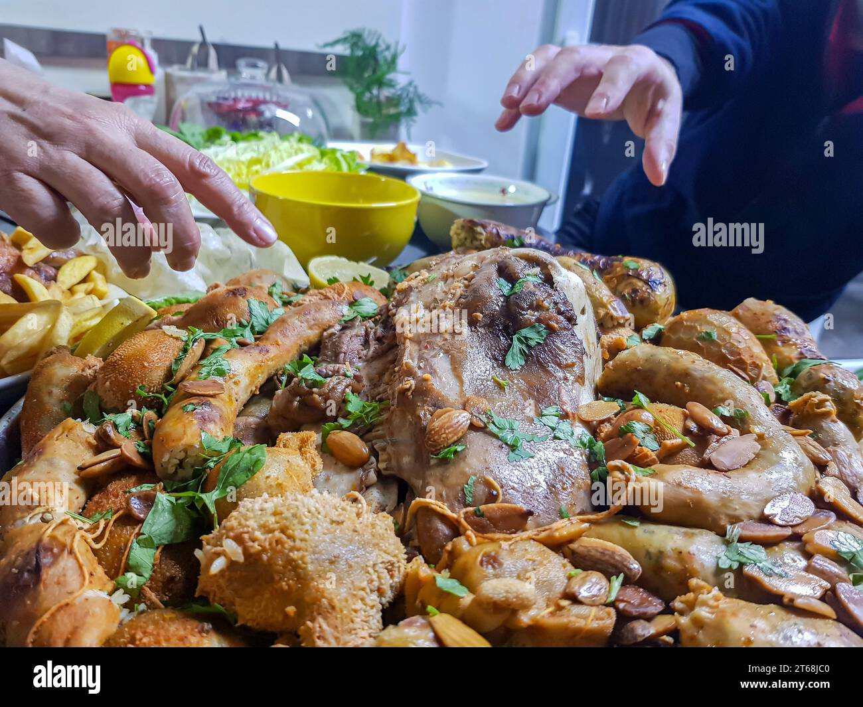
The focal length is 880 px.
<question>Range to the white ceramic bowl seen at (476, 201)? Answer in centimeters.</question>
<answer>97.5cm.</answer>
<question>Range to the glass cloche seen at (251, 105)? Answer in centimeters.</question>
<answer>130.6cm.</answer>
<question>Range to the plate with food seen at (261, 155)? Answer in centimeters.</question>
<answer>117.4cm.</answer>
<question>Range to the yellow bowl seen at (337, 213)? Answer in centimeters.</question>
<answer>84.3cm.</answer>
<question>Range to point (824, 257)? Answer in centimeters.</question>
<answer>89.7cm.</answer>
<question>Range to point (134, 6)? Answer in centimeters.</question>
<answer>163.0cm.</answer>
